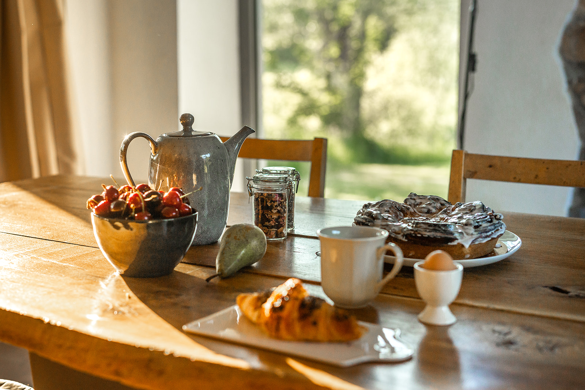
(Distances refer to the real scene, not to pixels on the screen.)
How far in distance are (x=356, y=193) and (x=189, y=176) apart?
3568mm

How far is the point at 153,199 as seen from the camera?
2.38 ft

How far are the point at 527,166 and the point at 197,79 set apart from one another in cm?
175

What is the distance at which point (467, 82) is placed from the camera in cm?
231

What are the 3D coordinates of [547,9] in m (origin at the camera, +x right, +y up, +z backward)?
(1.10, 0.80, -2.13)

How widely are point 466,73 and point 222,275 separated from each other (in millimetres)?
1933

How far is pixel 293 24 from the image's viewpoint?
13.7 feet

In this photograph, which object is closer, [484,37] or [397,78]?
[484,37]

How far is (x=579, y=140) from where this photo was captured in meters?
2.11

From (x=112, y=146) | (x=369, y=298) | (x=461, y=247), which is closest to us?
(x=369, y=298)

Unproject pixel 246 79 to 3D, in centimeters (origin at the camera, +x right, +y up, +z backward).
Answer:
(-26, 66, -280)

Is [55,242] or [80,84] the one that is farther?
[80,84]

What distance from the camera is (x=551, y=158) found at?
2.22 m

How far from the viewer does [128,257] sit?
28.5 inches

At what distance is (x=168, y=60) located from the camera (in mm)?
2430

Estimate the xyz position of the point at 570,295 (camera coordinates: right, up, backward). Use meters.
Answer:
(0.39, -0.14, -0.69)

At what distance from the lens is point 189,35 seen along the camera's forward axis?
248 cm

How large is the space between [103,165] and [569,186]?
87.5 inches

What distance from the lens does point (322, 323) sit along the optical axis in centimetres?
53

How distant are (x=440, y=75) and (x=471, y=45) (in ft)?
5.98

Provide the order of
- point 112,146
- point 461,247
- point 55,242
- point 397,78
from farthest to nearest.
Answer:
point 397,78, point 112,146, point 55,242, point 461,247

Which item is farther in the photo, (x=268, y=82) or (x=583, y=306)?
(x=268, y=82)

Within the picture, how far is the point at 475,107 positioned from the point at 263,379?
7.01 feet
